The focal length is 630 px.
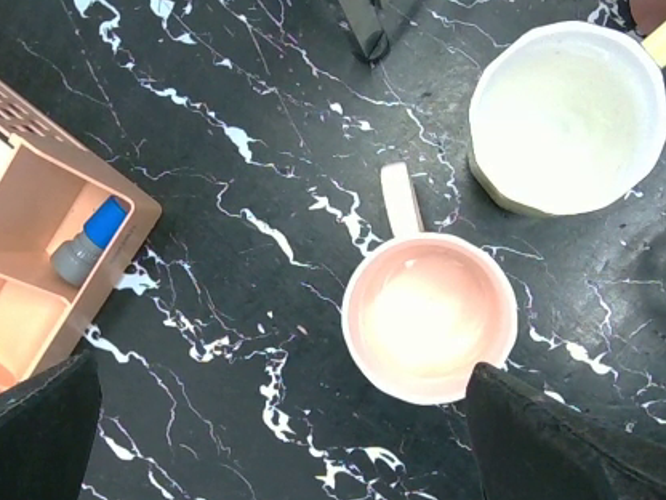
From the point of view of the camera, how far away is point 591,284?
392 mm

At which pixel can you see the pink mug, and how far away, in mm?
(429, 319), 405 mm

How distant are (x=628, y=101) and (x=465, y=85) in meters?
0.13

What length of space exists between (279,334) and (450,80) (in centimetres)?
19.7

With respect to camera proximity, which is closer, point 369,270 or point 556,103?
point 556,103

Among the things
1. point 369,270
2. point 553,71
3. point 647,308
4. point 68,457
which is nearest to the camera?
point 68,457

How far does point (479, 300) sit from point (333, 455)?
0.470ft

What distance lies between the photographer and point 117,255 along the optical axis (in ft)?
1.38

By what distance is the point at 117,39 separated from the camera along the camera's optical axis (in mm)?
443

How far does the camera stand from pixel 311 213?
42.1 cm

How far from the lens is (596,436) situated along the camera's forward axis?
9.6cm

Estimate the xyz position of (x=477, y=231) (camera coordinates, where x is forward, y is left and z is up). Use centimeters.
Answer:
(40.3, -9.0, 1.1)

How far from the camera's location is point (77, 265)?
1.364 feet

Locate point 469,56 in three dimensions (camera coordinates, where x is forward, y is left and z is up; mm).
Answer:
(402, -84, 118)

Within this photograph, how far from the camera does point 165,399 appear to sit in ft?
1.45

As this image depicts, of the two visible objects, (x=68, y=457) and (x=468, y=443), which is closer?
(x=68, y=457)

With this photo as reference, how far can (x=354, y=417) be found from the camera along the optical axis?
41.7 cm

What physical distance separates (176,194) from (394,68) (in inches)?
6.63
